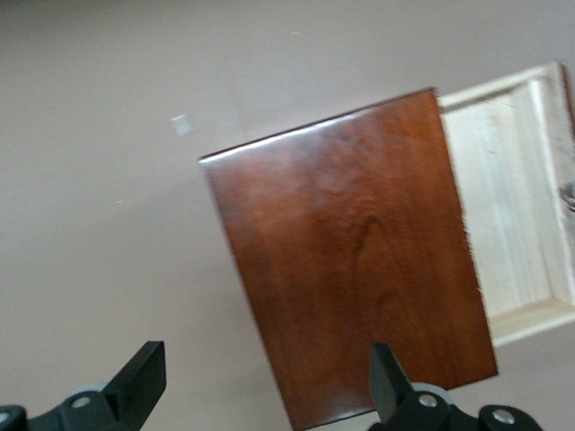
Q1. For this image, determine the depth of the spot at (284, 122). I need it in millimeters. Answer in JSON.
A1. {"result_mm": 563}

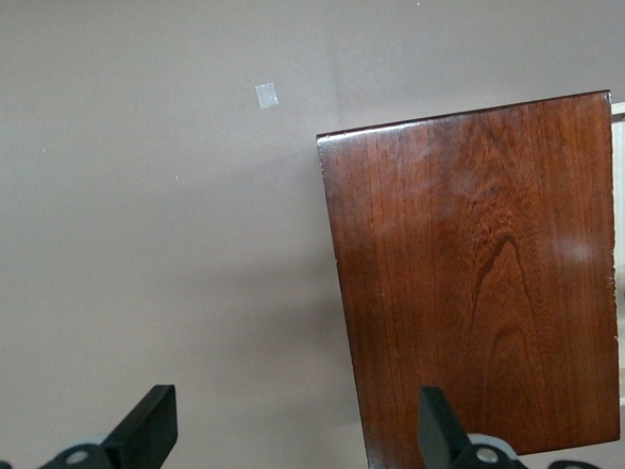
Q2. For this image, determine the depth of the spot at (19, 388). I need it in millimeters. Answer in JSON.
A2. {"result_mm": 628}

